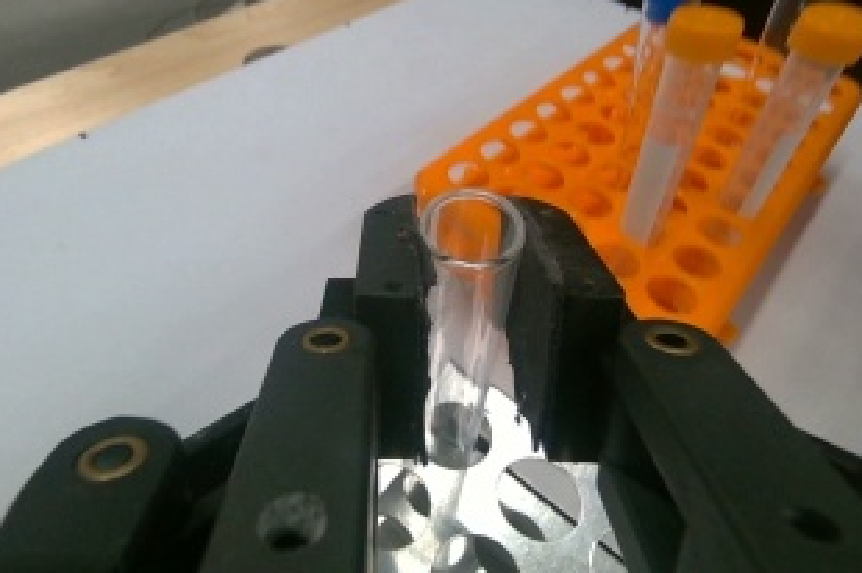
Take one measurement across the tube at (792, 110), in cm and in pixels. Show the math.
Actual size ≈ 8.0 cm
Edges: (742, 213), (846, 4)
Apparent size = sqrt((846 - 742)^2 + (213 - 4)^2) = 233 px
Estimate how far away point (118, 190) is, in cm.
29.8
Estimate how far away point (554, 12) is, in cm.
46.9
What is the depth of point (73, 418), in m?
0.214
